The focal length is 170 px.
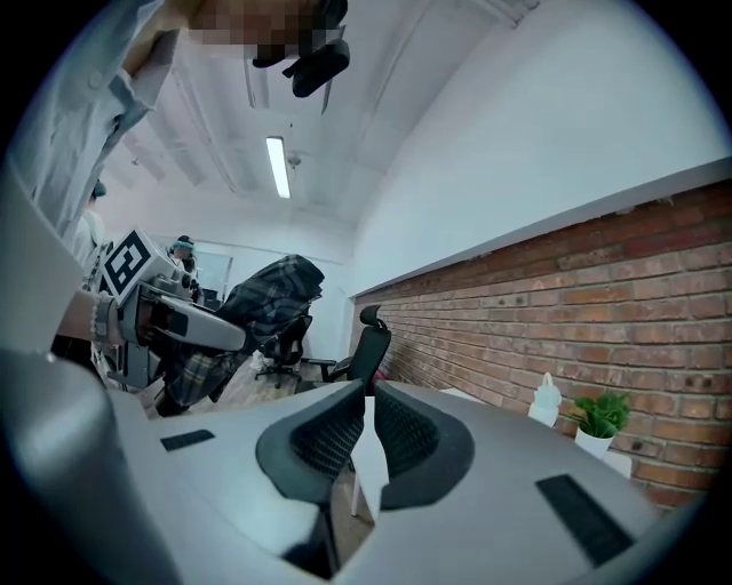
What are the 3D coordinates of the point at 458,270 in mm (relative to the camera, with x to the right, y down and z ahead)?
(551, -141, 960)

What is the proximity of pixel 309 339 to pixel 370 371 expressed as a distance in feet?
9.182

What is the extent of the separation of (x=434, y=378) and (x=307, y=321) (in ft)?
6.961

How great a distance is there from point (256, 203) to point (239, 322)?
4729mm

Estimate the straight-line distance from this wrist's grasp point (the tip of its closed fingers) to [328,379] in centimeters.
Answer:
171.4

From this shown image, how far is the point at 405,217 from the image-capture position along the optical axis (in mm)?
1465

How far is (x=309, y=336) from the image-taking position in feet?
12.046

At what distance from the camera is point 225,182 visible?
9.533 feet

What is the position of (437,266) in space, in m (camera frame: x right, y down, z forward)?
(0.453, -0.172, 1.047)

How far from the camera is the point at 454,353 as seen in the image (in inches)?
34.50

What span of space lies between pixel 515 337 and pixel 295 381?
285.7cm

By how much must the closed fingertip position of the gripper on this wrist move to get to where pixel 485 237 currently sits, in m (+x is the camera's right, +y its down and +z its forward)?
(0.511, -0.293, 0.520)

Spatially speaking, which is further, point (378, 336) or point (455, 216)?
point (378, 336)

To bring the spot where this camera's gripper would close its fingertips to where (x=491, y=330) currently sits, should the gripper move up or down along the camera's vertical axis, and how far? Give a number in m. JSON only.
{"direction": "down", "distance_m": 0.117}

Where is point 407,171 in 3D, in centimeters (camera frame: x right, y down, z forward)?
(42.4, -124.8, 152.8)

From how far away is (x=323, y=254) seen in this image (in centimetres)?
385.8

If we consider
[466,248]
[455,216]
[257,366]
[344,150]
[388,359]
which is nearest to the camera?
[466,248]

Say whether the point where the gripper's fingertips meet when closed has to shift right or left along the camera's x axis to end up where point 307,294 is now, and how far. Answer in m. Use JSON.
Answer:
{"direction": "left", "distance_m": 0.064}

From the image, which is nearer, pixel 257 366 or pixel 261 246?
pixel 257 366

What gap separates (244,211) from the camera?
342.6 centimetres

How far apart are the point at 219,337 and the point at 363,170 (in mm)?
3019

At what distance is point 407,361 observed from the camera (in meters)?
1.346

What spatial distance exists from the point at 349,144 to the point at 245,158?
6.978 feet

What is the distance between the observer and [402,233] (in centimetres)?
149.4

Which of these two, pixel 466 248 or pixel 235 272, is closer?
pixel 466 248

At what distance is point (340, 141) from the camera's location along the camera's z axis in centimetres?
189.4

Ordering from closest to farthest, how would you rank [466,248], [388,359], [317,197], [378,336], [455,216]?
[466,248], [455,216], [378,336], [388,359], [317,197]
